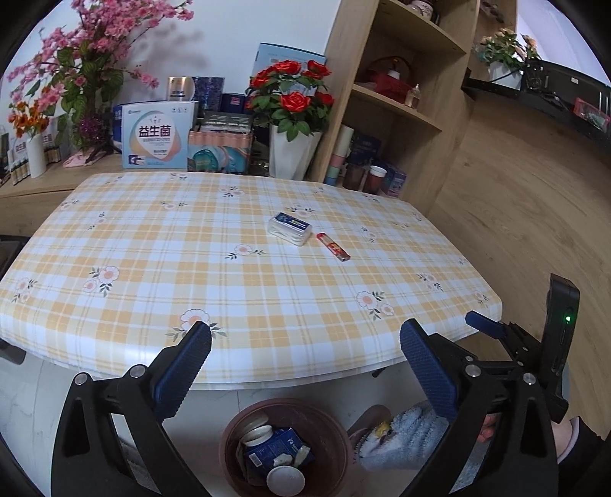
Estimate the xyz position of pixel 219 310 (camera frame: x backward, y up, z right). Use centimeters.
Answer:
(-29.2, -7.5, -11.3)

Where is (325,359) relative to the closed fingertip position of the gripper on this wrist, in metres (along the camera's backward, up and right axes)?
(-0.152, -0.101, 0.028)

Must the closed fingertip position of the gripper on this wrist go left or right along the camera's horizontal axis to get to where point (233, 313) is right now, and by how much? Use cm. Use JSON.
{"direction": "left", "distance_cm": 9.4}

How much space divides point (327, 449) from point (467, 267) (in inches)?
24.80

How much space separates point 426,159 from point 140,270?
3.215ft

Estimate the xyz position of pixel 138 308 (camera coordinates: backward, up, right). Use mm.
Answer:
(-251, -73, -221)

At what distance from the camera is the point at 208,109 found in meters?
0.68

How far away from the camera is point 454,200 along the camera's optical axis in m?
0.80

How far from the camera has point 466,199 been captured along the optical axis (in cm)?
73.6

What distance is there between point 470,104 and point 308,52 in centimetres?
67.5

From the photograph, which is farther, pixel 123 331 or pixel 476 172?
pixel 476 172

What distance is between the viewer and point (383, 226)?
63.1 cm

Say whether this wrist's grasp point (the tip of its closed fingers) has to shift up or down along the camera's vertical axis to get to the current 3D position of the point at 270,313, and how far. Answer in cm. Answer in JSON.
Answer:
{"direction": "down", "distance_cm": 4.6}

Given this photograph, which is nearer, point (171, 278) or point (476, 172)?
point (171, 278)

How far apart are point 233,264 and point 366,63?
0.98m

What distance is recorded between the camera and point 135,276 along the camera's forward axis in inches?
11.34

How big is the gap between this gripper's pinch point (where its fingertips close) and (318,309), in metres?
0.22

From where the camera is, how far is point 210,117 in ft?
2.26

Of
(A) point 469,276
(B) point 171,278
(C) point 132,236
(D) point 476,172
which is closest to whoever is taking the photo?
(B) point 171,278

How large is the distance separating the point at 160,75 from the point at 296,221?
933 mm

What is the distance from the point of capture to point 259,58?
2.150ft

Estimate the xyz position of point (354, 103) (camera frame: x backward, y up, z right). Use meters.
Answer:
(-0.886, 0.676, 0.228)

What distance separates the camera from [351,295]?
380 millimetres

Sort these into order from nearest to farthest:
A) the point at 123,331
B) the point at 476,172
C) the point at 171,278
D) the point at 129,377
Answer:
1. the point at 129,377
2. the point at 123,331
3. the point at 171,278
4. the point at 476,172

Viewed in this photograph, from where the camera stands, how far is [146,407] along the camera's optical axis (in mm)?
46

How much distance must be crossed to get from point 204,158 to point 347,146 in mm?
470

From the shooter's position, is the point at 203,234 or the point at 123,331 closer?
the point at 123,331
